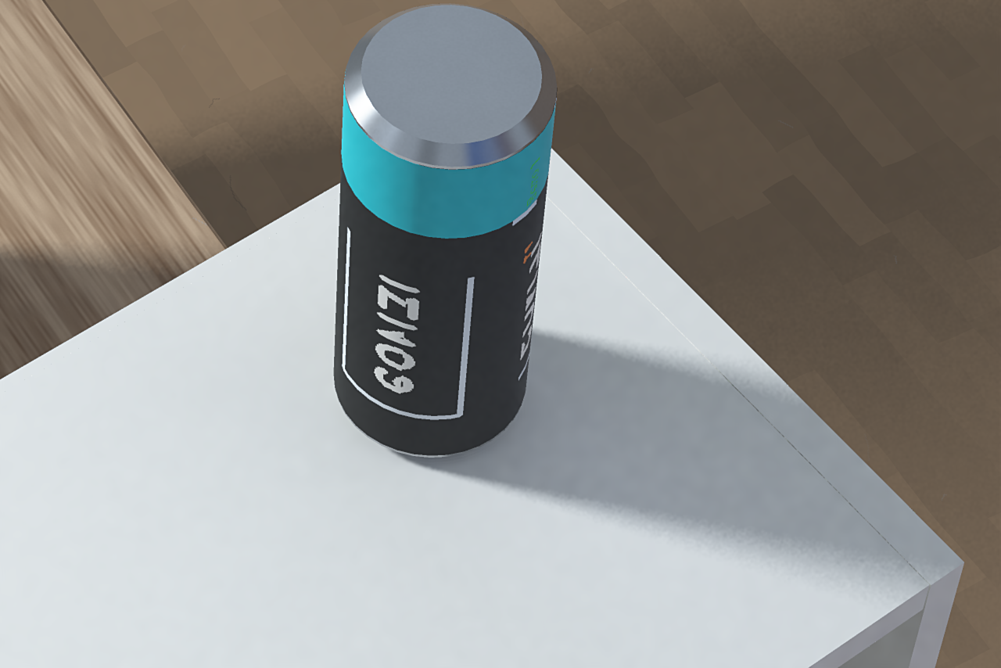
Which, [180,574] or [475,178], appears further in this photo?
[180,574]

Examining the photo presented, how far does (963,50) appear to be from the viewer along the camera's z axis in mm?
2470

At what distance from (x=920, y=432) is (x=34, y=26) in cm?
81.1

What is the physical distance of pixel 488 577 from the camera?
1032mm

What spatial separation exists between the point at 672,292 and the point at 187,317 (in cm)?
13.7

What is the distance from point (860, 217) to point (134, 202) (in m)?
0.880

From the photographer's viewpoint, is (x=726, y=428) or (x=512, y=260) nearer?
(x=512, y=260)

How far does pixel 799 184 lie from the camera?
239.7cm

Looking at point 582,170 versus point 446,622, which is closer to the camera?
point 446,622

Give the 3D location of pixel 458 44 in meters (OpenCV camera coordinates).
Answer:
(-0.010, -0.072, 0.966)

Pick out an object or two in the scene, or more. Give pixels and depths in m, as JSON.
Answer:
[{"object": "can", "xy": [440, 226], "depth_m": 0.967}]

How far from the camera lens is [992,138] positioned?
242.8cm

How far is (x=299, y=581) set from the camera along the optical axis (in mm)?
1028

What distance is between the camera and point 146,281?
1.564 metres

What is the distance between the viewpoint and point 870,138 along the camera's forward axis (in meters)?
2.423

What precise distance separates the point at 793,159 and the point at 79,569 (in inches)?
56.05

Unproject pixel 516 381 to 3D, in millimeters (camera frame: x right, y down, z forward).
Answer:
(4, 13, 1042)

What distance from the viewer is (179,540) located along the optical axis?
1.033m
